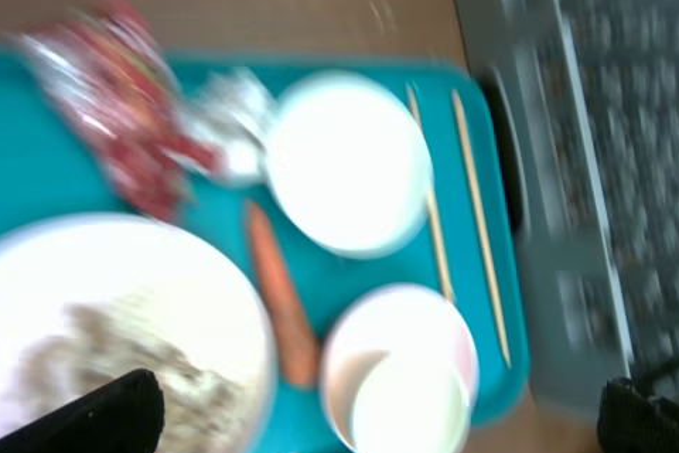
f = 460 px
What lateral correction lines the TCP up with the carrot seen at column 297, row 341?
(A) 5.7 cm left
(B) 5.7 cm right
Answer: A
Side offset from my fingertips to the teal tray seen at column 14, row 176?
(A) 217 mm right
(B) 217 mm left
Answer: B
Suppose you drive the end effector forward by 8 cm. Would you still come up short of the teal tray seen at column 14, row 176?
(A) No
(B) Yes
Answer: B
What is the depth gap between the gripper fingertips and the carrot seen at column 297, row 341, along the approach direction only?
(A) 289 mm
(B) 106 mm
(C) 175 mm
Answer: C
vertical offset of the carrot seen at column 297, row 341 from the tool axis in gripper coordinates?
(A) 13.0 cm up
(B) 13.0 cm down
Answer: B
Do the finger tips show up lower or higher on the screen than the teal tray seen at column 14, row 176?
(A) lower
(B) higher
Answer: A
